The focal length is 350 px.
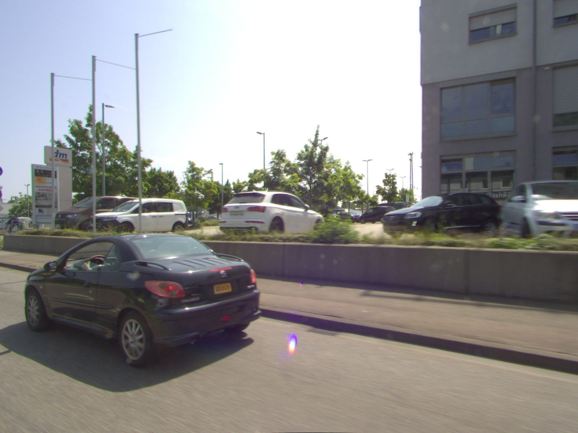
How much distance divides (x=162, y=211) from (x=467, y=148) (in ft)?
48.4

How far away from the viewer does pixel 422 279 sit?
6.86m

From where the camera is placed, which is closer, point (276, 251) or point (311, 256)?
point (311, 256)

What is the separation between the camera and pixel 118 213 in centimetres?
1598

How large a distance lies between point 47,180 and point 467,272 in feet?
67.1

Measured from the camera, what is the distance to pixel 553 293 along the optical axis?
5.63m

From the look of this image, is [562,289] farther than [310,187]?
No

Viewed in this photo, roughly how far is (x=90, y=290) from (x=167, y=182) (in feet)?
172

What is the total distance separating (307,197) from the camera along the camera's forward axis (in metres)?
27.5

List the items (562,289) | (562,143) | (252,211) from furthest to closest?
1. (562,143)
2. (252,211)
3. (562,289)

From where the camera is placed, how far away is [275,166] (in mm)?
25643

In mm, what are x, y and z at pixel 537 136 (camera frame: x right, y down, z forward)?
(10665, -3300, 14641)

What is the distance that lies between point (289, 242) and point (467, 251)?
4167 millimetres

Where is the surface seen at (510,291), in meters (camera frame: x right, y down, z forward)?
(3.89, 1.27, 5.97)

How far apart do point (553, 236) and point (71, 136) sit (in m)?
30.3

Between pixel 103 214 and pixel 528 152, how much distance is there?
60.9 feet

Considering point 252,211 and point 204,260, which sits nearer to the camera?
point 204,260

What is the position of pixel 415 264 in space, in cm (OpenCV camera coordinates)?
(254, 93, 696)

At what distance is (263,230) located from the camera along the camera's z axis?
10.6 metres

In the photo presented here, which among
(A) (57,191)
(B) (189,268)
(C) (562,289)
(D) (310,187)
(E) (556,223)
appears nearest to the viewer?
(B) (189,268)

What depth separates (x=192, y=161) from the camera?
37162 millimetres

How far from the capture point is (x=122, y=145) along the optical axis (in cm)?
3102

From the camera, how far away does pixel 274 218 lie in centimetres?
1097
